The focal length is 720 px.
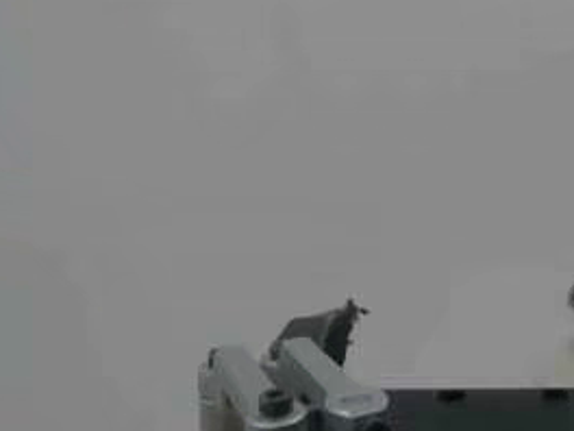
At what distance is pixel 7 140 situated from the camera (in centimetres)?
70.9

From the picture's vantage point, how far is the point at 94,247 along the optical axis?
27.86 inches

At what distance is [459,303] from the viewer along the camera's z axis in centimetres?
69.0

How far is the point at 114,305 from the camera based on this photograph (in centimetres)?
70.9

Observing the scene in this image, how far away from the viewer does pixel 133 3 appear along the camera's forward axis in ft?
2.32

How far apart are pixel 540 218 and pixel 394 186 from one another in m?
0.15

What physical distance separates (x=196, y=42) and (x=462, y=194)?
293 millimetres

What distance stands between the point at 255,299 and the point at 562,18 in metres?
0.42

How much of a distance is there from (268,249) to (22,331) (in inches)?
8.79

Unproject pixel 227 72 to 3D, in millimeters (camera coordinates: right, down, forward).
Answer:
(-53, -135, 702)

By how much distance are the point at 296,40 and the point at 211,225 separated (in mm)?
193

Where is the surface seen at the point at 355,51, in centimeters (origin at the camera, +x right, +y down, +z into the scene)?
(6.8, -16.1, 70.2)

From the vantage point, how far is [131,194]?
70.6cm

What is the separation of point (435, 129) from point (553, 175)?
0.424 ft

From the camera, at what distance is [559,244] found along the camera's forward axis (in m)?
0.69

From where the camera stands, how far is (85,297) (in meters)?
0.71

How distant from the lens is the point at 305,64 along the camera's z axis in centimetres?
70.2

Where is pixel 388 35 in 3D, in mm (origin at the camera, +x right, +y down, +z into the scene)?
(100, -178, 702)
